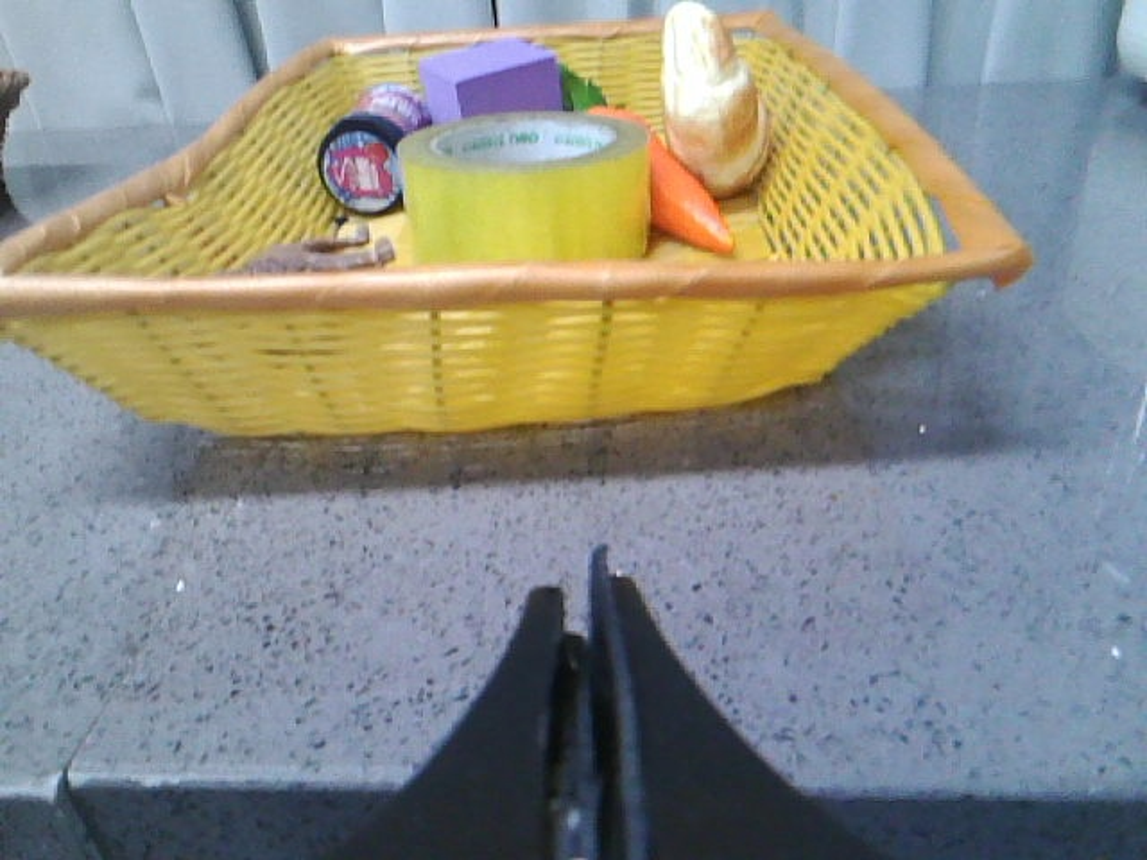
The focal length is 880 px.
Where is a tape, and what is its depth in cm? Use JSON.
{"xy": [543, 183], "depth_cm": 34.9}
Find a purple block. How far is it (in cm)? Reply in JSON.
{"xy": [495, 76], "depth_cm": 46.8}
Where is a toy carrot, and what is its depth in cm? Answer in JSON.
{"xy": [683, 210], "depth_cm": 39.8}
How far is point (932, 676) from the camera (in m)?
0.195
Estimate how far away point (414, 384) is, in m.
0.258
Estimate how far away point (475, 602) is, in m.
0.223
